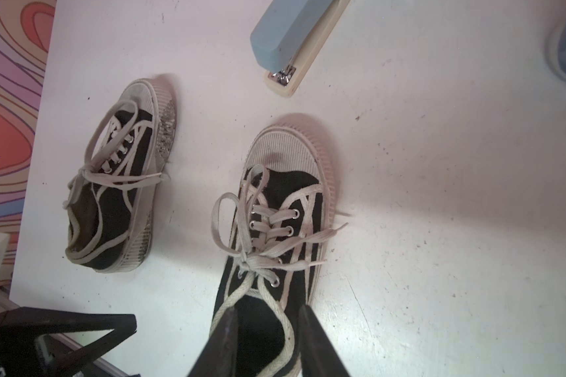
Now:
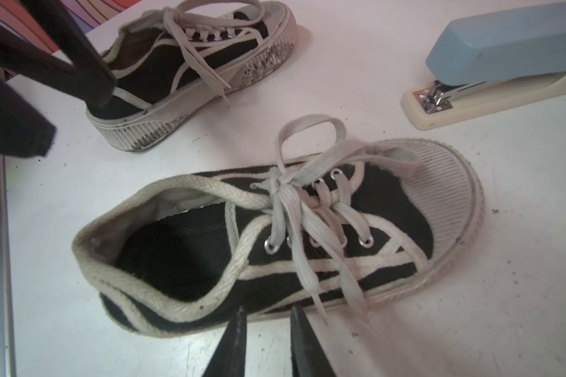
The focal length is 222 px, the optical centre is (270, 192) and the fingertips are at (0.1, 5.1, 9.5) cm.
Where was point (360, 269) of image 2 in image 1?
[307, 226]
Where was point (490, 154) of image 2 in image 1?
[336, 80]
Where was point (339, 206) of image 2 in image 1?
[271, 220]
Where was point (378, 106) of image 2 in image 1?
[256, 99]
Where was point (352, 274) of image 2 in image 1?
[308, 234]
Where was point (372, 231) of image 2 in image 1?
[292, 208]
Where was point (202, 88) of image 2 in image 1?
[145, 190]
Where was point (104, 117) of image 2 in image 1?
[109, 264]
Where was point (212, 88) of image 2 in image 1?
[151, 184]
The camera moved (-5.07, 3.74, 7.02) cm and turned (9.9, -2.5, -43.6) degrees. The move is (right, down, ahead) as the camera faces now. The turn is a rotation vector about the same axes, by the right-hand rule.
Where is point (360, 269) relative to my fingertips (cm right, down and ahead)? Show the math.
Match in image 1: (307, 226)
Lens distortion: small
Without the rotation = (307, 226) rotated by (-9.9, 2.5, 43.6) degrees = (268, 284)
Parallax in x = 268 - 360 = -92 px
Pixels from centre = 268 - 270 = -2 px
Depth = (focal length · move right - pixels from centre · move ahead) / parallax = (222 · (-5.07) - (-2) · 7.02) / (-92) = (-1125.54 - (-14.04)) / (-92) = -1111.5 / (-92) = 12.1 cm
Right of the camera ≈ 4.9 cm
Down from the camera ≈ 3.9 cm
From the fingertips = (right, down, depth) - fingertips = (4.9, 3.9, 12.1) - (0.1, 5.1, 9.5) = (4.8, -1.2, 2.6) cm
If I closed now, would that point be between the fingertips? no
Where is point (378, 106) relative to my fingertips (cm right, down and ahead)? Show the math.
Match in image 1: (256, 99)
Lens distortion: small, but non-square pixels can throw off triangulation
Estimated depth ≈ 21.5 cm
Right of the camera ≈ 10.5 cm
Down from the camera ≈ -7.8 cm
From the fingertips = (right, down, depth) - fingertips = (10.5, -7.8, 21.5) - (0.1, 5.1, 9.5) = (10.4, -12.9, 12.0) cm
If I closed now, would that point be between the fingertips? no
